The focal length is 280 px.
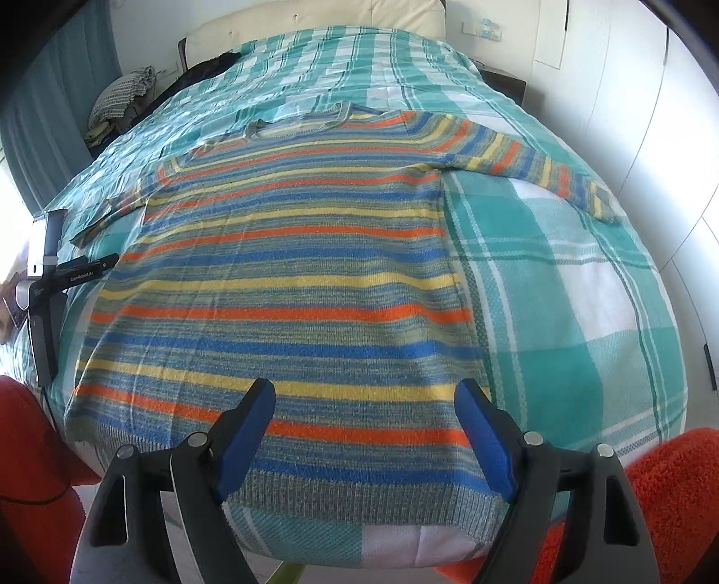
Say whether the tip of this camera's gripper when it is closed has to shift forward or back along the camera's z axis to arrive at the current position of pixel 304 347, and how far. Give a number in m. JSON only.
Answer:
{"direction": "forward", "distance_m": 0.046}

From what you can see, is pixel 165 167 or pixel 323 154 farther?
pixel 165 167

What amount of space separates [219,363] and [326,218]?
0.506ft

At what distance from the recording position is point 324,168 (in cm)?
29.0

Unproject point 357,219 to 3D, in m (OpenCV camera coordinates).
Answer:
(-0.005, -0.081, 0.240)

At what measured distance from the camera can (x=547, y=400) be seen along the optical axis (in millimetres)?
147

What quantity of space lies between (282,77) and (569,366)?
128.3cm

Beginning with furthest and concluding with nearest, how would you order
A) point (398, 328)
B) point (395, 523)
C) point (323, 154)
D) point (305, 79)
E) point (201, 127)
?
point (305, 79) → point (201, 127) → point (323, 154) → point (398, 328) → point (395, 523)

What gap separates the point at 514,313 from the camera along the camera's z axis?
182mm

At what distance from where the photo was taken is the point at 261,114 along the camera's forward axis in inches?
17.05

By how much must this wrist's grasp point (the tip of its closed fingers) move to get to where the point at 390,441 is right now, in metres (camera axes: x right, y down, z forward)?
(0.015, 0.039, 0.016)

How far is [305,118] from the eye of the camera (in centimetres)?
38.2

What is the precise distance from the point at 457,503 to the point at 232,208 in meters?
0.327

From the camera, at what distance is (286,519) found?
5.09 inches

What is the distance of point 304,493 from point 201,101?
136.8 centimetres

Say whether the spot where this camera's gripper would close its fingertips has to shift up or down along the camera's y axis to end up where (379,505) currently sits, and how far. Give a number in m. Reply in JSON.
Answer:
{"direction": "down", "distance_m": 0.077}

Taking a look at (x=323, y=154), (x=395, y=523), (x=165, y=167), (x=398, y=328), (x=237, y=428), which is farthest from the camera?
(x=165, y=167)

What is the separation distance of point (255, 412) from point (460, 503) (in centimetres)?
12.9

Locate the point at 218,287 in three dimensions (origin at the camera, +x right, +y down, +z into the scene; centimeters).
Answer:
(-11.8, -1.8, 20.4)

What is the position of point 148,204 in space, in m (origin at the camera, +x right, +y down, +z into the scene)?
(-0.307, -0.150, 0.286)

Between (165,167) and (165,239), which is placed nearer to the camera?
(165,239)

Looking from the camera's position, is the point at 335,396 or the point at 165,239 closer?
the point at 335,396

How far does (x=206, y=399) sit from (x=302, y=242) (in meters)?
0.145

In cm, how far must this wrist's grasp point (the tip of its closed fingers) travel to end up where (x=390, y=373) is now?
3.9

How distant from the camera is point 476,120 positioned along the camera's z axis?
36.2cm

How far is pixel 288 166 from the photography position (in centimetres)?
29.9

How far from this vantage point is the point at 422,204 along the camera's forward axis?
24.8cm
